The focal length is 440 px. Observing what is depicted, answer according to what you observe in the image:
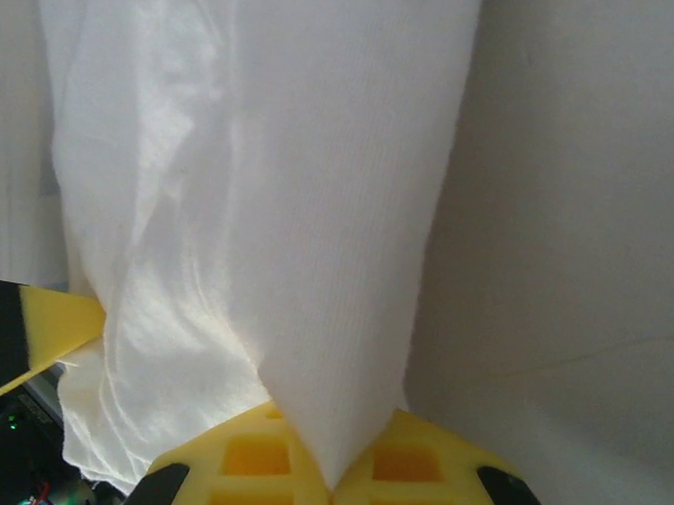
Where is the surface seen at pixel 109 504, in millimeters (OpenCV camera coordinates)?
(-134, 149, 253)

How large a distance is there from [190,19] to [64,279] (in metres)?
0.173

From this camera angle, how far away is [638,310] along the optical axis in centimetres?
8.8

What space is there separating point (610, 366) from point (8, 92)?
0.328 meters

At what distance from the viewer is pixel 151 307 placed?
0.163 m

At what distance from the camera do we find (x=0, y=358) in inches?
6.71

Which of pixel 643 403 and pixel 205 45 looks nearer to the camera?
pixel 643 403

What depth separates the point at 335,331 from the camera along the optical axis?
0.077 m

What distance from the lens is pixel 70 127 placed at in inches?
8.01

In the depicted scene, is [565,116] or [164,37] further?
[164,37]

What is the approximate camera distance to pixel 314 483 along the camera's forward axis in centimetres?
6.0

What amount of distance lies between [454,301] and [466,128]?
4.2 cm

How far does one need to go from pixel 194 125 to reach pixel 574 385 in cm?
13.8

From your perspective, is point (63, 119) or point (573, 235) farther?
point (63, 119)

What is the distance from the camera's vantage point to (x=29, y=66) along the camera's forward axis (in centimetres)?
23.7

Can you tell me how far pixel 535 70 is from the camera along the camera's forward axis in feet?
0.306

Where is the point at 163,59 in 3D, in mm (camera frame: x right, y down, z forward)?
(-65, -72, 163)
